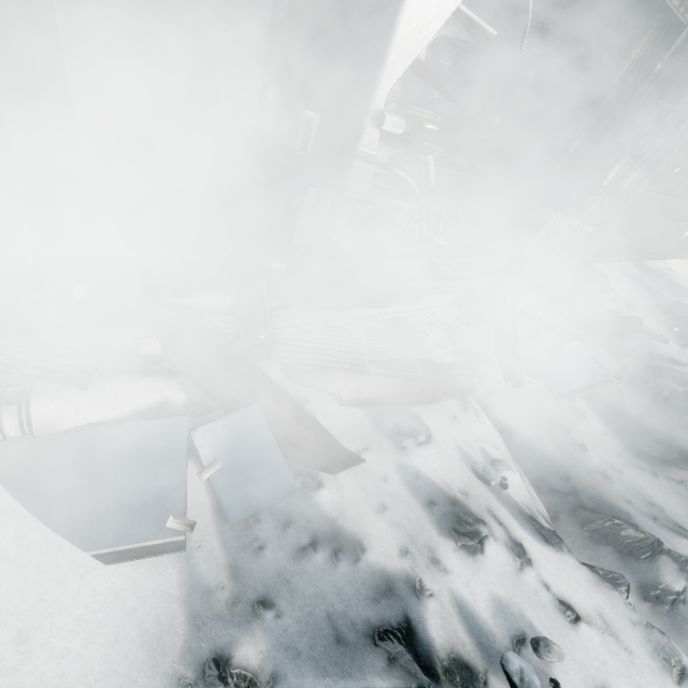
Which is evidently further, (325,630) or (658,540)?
(658,540)

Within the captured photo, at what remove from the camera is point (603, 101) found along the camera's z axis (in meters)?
4.12

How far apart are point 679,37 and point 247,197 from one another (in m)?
4.82

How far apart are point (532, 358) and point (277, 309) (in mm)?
2567

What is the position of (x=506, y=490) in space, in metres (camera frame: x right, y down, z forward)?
(1.12, 1.01, 2.37)

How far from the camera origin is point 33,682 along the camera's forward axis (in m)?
1.29

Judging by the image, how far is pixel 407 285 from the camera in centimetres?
320

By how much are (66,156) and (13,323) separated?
96 centimetres

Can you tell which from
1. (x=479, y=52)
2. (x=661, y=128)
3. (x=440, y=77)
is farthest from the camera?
(x=440, y=77)

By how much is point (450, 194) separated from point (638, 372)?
5.31 meters

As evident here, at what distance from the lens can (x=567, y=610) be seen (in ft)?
5.73

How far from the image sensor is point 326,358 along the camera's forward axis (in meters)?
2.42

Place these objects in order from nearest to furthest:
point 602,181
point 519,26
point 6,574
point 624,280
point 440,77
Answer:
point 6,574
point 602,181
point 624,280
point 519,26
point 440,77

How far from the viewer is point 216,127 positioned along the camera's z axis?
2.27 meters

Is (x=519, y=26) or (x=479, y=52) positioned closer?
(x=519, y=26)

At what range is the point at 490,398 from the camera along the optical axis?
3.29m

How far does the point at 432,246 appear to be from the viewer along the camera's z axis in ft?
14.4

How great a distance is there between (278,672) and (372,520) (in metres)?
0.75

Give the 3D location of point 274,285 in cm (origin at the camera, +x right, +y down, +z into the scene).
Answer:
(-52, -44, 259)

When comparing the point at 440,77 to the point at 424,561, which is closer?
the point at 424,561

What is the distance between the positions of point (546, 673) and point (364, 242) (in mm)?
3440

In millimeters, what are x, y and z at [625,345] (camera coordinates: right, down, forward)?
(3716, 21, 4547)

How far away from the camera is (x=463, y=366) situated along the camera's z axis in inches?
112
